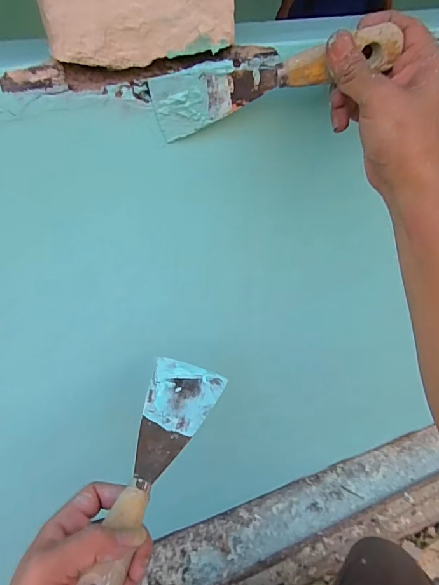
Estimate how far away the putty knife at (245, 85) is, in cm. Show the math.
Edge pixels: (154, 112), (400, 30)
Actual size across the line of sight ≈ 18.9 cm
Size in pixels = sqrt((400 - 154)^2 + (112 - 30)^2) = 259 px
Focal length ≈ 390 px
Depth = focal length * actual size / size in pixels = 390 * 18.9 / 259 = 28.5 cm
